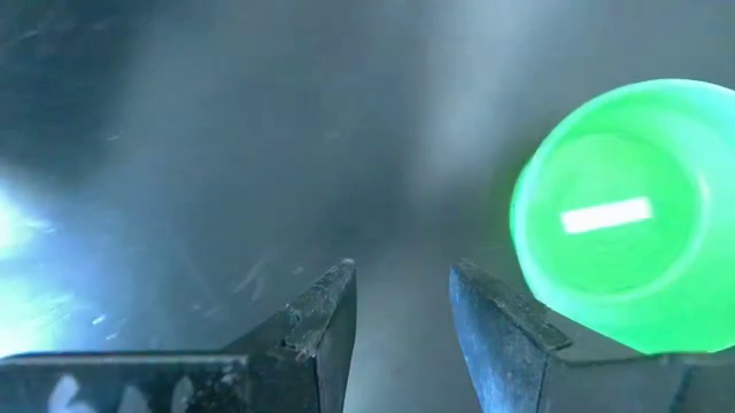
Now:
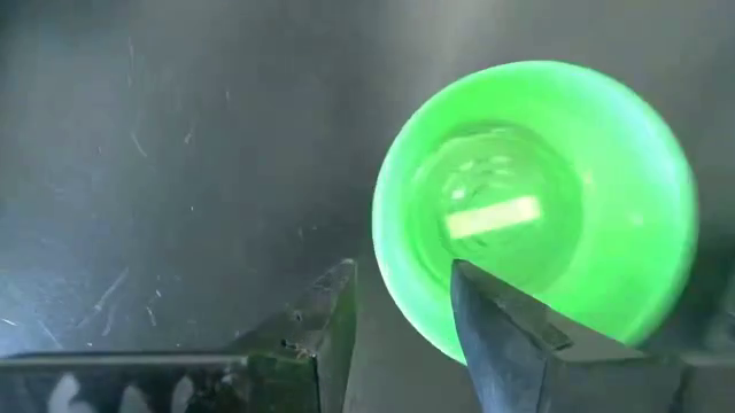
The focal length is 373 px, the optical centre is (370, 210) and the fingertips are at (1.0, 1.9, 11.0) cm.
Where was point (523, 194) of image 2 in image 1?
[637, 195]
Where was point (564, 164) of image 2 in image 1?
[684, 168]
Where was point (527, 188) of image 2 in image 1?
[642, 189]
